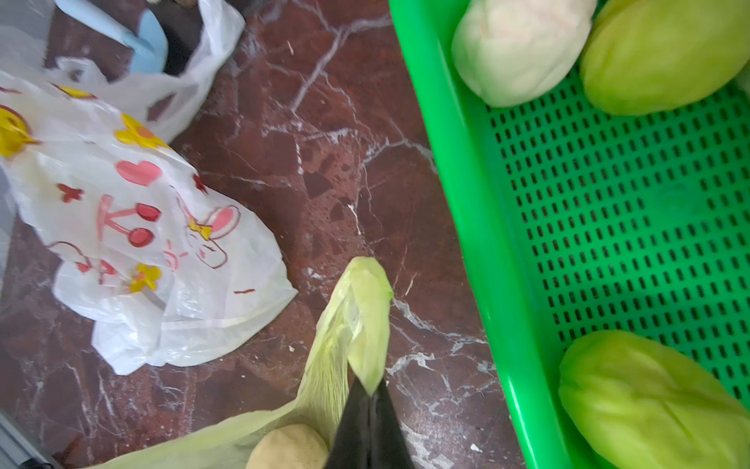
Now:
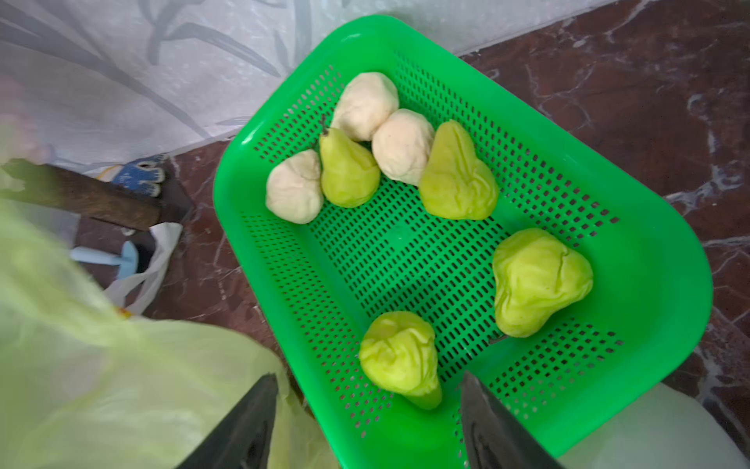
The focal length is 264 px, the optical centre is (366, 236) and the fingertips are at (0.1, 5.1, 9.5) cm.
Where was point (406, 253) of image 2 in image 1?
[673, 239]
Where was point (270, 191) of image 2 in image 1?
[499, 7]
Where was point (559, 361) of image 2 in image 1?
out of view
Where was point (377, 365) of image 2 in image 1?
[642, 444]
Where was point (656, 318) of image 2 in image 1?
out of view
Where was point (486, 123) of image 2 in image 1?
out of view
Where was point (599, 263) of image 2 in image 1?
out of view
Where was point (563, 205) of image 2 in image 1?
out of view
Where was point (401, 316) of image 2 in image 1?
[676, 361]
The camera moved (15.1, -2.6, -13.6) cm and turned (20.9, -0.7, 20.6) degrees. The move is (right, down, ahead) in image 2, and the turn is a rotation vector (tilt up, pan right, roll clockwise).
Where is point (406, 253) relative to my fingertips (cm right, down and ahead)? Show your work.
Same point in image 1: (673, 239)
Lens distortion: small
Corrected for the turn = (673, 239) rotated by (-20.9, 0.7, -20.6) degrees = (677, 224)
Shift in x = 677 - 406 = 271 px
Pixels from centre = 677 - 366 = 311 px
Depth = (focal length * move right - pixels from centre * move ahead) / shift = (264 * 15.1 - 311 * (-13.6)) / 271 = (3986.4 - (-4229.6)) / 271 = 8216 / 271 = 30.3 cm
Right of the camera ~ 4.6 cm
Down from the camera ~ 1.8 cm
Offset = (right, down, depth) - fingertips = (4.6, 1.8, 30.3) - (0.1, 5.1, 9.5) = (4.5, -3.3, 20.8) cm
Is that point where the fingertips would close? no
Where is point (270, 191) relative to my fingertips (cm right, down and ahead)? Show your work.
Same point in image 1: (499, 7)
Lens distortion: small
Corrected for the turn = (499, 7) rotated by (-20.9, 0.7, -20.6) degrees = (418, 114)
Shift in x = 418 - 270 = 148 px
Pixels from centre = 418 - 366 = 52 px
Depth = (focal length * move right - pixels from centre * move ahead) / shift = (264 * 15.1 - 52 * (-13.6)) / 148 = (3986.4 - (-707.2)) / 148 = 4693.6 / 148 = 31.7 cm
Right of the camera ~ -11.6 cm
Down from the camera ~ -5.0 cm
Offset = (right, down, depth) - fingertips = (-11.6, -5.0, 31.7) - (0.1, 5.1, 9.5) = (-11.7, -10.1, 22.2) cm
Is that point where the fingertips would close? no
